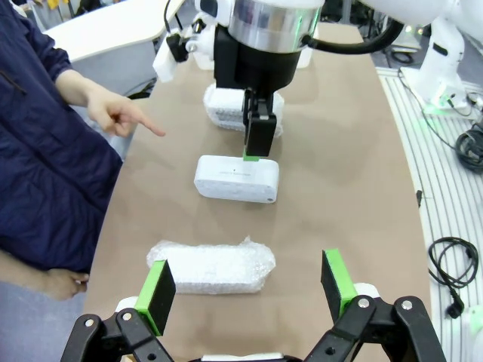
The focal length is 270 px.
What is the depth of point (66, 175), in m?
0.512
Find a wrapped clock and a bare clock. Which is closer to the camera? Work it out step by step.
Wrapped clock: at (212, 265), depth ≈ 35.0 cm
Bare clock: at (235, 179), depth ≈ 42.2 cm
Compare the depths: 35.0 < 42.2
Closer: wrapped clock
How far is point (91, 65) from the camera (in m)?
2.133
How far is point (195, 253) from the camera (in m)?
0.362
